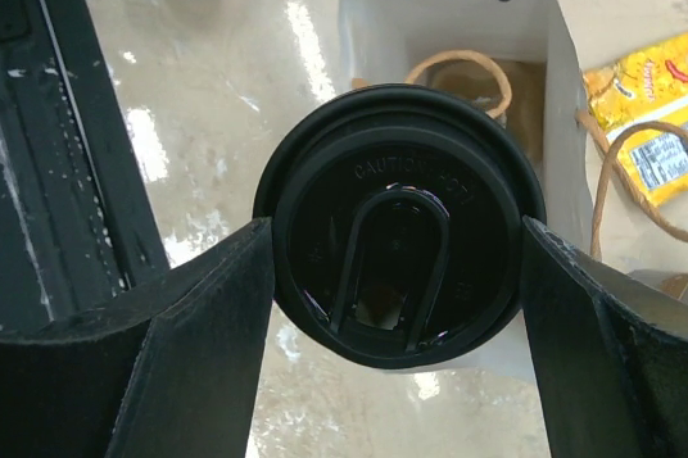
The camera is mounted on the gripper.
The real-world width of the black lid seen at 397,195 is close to 77 millimeters.
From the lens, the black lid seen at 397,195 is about 138 millimeters away.
